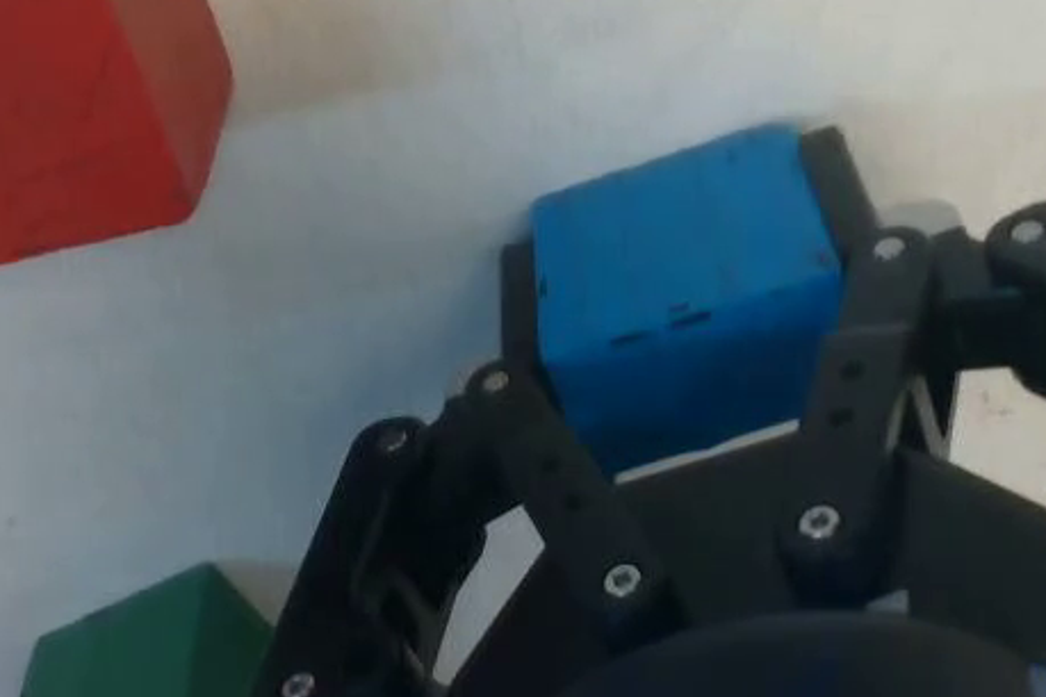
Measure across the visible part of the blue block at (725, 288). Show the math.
True size ≈ 4.9 cm
Opposite edges: (537, 351), (838, 252)
Size in the image = sqrt((838 - 537)^2 + (351 - 252)^2) = 317 px
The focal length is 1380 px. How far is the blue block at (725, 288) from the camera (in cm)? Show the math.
Depth = focal length * true size / size in the image = 1380 * 4.9 / 317 = 21.3 cm
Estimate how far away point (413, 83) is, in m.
0.24
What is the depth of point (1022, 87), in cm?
25.0
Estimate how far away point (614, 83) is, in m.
0.25
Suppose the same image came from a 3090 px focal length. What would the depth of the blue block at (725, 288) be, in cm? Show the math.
Depth = focal length * true size / size in the image = 3090 * 4.9 / 317 = 47.8 cm
